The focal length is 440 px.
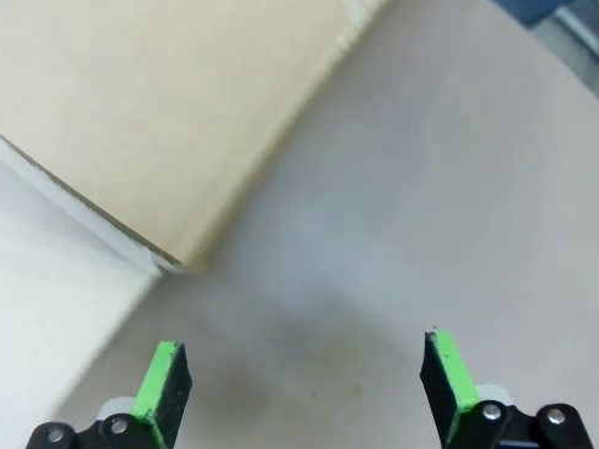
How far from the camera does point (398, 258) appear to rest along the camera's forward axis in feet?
0.87

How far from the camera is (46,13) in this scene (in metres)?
0.12

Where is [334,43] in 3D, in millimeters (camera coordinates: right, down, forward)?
(14, -69, 159)

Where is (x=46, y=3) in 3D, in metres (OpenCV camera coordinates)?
(-0.082, -0.073, 0.115)

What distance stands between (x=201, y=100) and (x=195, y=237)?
0.151 ft

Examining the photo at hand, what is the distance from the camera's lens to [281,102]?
153 mm

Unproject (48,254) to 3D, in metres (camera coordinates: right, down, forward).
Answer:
(-0.088, 0.011, 0.138)

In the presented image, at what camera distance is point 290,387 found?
9.78 inches

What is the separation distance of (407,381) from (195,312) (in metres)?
0.14

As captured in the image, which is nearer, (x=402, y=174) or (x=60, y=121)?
(x=60, y=121)

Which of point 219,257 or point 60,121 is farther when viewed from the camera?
point 219,257

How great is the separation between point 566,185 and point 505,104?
78 mm

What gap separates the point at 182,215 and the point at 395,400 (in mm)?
188

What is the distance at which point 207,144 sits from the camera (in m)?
0.14

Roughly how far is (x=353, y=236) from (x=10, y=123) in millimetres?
196

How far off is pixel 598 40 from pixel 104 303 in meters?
1.91

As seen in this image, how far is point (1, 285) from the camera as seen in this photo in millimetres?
128

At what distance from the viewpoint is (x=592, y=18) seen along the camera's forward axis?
1395 millimetres

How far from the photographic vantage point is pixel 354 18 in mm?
162

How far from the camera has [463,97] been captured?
28.6cm
